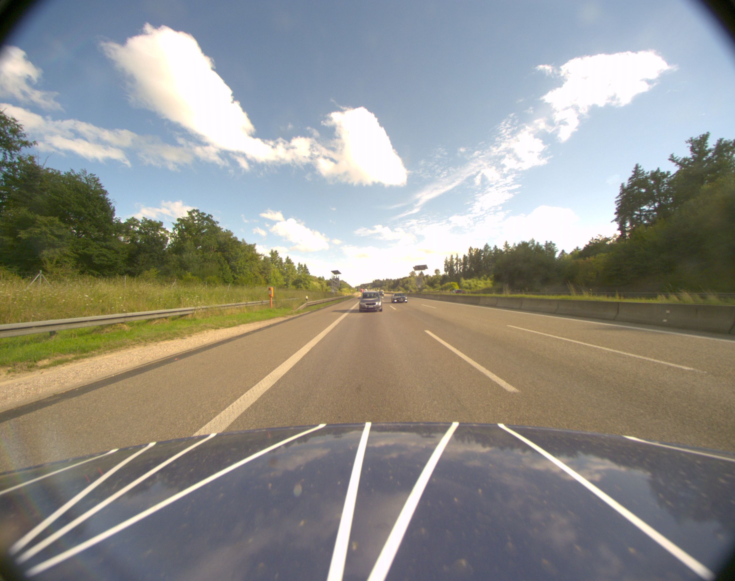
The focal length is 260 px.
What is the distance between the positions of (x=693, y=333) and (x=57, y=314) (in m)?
21.6

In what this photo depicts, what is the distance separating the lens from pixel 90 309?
10782 mm

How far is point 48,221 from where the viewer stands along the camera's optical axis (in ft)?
85.6

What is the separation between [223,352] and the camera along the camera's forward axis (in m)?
7.67

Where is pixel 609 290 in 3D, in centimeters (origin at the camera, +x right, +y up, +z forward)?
(3380, 43, 3632)

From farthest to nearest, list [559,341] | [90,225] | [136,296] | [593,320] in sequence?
[90,225] → [136,296] → [593,320] → [559,341]

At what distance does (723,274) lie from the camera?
25768 millimetres

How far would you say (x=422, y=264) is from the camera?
2261 inches

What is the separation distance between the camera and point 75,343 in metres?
7.61

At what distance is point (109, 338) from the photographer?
8074mm

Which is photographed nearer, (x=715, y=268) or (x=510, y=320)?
(x=510, y=320)

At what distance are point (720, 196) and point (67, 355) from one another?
1820 inches

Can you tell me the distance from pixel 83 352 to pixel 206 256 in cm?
6494

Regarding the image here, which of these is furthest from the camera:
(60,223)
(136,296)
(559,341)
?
(60,223)

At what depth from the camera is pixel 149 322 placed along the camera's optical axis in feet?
34.7

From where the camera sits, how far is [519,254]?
2248 inches

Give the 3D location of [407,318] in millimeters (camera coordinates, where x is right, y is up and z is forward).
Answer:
(2329, -1474, 15403)

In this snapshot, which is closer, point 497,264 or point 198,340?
point 198,340

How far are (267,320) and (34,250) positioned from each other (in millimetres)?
33358

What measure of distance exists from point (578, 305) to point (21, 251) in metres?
49.3

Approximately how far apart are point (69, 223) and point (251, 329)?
36.1 m

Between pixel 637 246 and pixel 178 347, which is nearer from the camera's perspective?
pixel 178 347

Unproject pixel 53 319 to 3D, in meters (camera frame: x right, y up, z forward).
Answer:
(-11.18, -0.91, 9.14)
